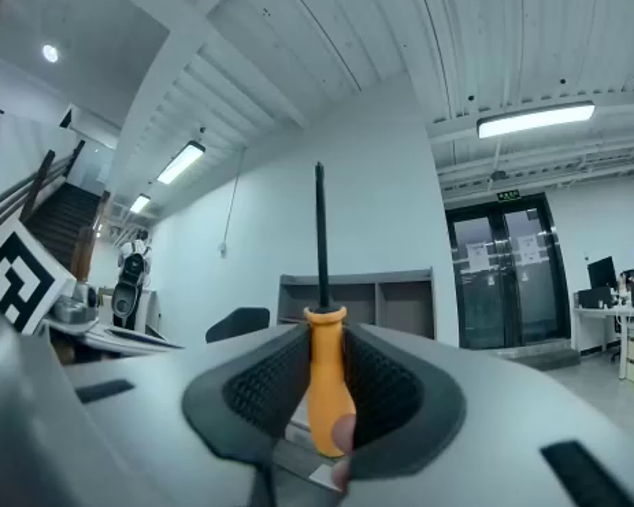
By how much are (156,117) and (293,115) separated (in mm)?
1592

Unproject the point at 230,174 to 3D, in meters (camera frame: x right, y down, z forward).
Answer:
(-1.069, -0.938, 2.315)

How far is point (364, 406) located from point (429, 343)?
1.71 inches

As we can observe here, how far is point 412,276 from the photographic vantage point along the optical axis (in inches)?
37.12

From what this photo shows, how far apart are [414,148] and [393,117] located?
34.2cm

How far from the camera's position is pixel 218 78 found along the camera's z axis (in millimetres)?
1345

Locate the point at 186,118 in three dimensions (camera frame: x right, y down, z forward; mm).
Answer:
(-1442, -1401, 1751)

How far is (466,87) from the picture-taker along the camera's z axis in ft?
3.883

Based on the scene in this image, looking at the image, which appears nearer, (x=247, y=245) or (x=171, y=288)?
(x=247, y=245)

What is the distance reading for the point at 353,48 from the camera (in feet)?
3.536

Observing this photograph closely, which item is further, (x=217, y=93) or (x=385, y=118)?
(x=217, y=93)

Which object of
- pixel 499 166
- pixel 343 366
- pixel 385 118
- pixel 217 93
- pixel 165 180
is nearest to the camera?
pixel 343 366

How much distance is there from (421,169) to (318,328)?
1.206 metres

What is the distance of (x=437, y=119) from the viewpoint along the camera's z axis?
161.0cm

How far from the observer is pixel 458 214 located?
306.8 centimetres

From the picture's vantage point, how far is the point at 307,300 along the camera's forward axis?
4.229 feet

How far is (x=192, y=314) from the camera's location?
2177 mm

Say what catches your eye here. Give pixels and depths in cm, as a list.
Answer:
- screwdriver [326,391]: 10.9 cm
